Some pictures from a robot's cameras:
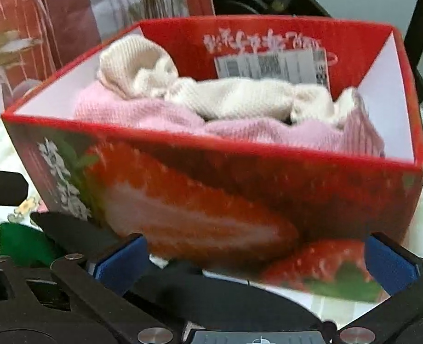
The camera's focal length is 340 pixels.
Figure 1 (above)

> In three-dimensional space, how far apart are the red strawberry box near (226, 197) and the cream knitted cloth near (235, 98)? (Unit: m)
0.148 metres or so.
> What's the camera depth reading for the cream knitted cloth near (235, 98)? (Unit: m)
Roughly 0.314 metres.
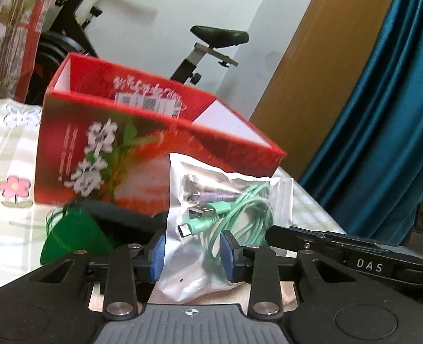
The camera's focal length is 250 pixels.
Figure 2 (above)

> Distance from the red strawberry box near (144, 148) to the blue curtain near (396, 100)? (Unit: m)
Close to 0.881 metres.
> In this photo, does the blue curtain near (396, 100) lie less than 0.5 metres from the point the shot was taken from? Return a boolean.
false
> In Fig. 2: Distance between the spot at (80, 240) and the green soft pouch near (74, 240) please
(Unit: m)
roughly 0.005 metres
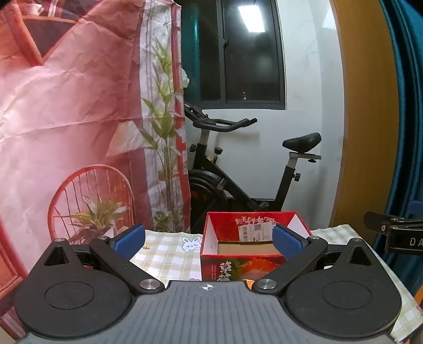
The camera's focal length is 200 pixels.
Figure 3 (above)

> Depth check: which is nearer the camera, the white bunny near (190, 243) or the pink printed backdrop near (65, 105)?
The pink printed backdrop is closer.
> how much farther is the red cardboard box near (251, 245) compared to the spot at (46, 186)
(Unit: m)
The gap is 0.247 metres.
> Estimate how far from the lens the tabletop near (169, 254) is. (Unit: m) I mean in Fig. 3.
0.628 metres, roughly.
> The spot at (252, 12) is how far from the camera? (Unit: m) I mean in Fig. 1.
Approximately 0.992 metres.
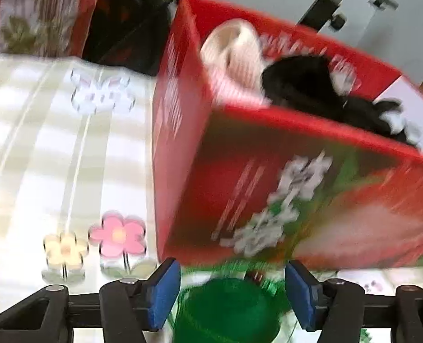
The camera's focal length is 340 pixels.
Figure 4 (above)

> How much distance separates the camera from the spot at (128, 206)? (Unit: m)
I'd say 0.253 metres.
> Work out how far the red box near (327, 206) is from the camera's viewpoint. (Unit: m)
Roughly 0.199 metres.
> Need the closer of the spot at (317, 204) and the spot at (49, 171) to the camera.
I'd say the spot at (317, 204).
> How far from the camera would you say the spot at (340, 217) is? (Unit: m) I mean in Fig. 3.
That's 0.800 metres.
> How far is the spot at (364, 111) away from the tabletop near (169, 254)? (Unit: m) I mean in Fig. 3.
About 0.986 metres apart.
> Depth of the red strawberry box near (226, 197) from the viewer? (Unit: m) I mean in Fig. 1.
About 0.192 metres.
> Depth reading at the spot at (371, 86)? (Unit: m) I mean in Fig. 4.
The spot at (371, 86) sits about 0.403 metres away.
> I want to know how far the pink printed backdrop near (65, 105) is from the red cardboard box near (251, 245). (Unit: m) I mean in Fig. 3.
I'd say 0.759 metres.
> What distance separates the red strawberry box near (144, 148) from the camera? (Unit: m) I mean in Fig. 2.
Depth: 0.241 metres.
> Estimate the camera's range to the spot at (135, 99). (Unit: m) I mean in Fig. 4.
Around 0.370 metres.
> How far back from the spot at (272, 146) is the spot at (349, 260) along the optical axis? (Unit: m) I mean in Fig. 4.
Around 0.092 metres, I think.
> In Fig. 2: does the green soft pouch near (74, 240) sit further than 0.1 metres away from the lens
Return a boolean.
true
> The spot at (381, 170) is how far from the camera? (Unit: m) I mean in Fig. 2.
0.681 metres.
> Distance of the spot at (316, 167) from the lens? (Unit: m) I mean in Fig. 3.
It's about 1.339 metres away.
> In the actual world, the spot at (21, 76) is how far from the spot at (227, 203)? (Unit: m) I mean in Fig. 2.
Approximately 0.945 metres.
